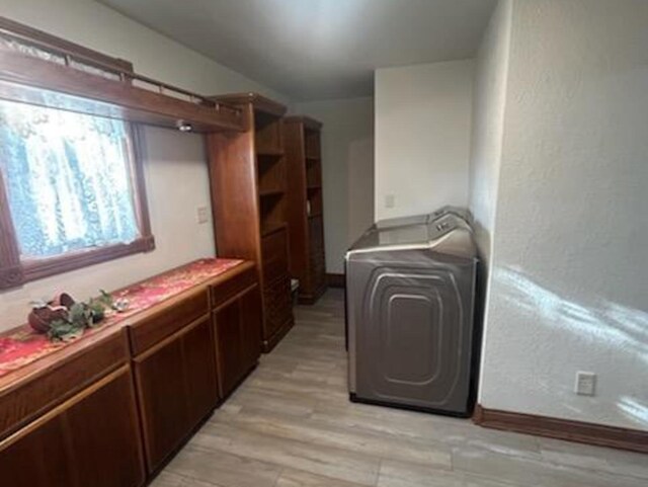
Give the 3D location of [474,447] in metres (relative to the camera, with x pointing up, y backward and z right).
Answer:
(-1.10, -1.97, 0.81)

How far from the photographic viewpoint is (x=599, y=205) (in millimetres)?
1769

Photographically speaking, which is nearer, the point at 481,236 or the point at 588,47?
the point at 588,47

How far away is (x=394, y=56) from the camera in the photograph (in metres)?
2.93

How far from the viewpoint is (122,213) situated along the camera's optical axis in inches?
82.4

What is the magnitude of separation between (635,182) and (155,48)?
2779 millimetres

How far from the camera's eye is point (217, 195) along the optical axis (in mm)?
2854

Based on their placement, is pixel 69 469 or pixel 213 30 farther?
pixel 213 30

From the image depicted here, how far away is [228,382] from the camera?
2400 mm

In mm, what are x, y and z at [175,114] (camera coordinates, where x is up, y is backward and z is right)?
(697, -1976, -804)

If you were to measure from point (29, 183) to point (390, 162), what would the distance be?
2667 millimetres

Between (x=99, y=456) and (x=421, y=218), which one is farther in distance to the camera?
(x=421, y=218)

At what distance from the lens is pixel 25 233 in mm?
1603

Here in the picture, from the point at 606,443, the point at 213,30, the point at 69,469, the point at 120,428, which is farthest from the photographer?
the point at 213,30

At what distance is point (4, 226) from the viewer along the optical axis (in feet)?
4.94

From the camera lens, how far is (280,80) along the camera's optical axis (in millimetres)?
3562

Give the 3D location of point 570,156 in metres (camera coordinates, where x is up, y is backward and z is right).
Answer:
(0.42, -1.77, 1.20)

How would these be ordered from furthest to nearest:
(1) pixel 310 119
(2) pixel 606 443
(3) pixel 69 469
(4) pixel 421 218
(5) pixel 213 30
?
(1) pixel 310 119, (4) pixel 421 218, (5) pixel 213 30, (2) pixel 606 443, (3) pixel 69 469

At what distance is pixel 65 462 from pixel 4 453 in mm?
251

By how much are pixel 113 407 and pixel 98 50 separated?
5.87 ft

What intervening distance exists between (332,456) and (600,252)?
172cm

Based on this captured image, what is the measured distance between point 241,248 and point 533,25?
2.26 meters

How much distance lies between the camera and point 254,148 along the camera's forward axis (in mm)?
2699
